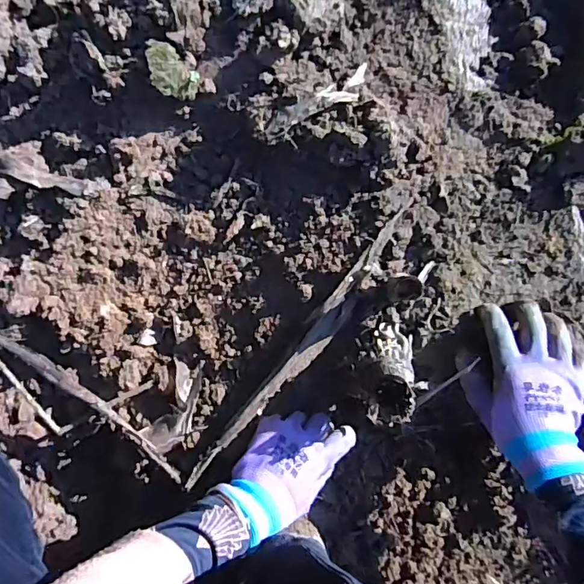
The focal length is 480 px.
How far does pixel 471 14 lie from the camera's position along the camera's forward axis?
1.776 feet

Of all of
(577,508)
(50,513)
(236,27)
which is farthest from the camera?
(50,513)

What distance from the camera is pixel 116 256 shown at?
537mm

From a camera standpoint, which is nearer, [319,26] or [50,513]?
[319,26]

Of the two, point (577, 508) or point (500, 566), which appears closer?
point (577, 508)

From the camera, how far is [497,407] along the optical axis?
448mm

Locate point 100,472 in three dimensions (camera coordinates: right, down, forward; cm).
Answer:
(-23.4, 22.0, 58.4)

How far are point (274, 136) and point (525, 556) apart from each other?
52.4cm

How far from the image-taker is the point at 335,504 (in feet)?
1.758

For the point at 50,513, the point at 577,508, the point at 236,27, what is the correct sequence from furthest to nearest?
the point at 50,513 → the point at 236,27 → the point at 577,508

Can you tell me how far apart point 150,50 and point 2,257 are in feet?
0.981

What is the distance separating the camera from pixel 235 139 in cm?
53.9

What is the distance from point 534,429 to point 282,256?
0.287 m

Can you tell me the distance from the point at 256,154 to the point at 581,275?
372mm

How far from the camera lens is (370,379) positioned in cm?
46.8

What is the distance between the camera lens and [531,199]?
1.661ft

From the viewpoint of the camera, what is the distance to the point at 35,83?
0.549 metres

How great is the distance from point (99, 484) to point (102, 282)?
25.0cm

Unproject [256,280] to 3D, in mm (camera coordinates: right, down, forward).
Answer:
(-39, -13, 525)

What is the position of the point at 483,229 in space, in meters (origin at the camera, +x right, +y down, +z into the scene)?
(0.206, -0.068, 0.514)

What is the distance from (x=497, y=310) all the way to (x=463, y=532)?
9.86 inches

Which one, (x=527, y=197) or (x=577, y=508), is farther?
(x=527, y=197)

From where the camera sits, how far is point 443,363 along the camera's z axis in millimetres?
494
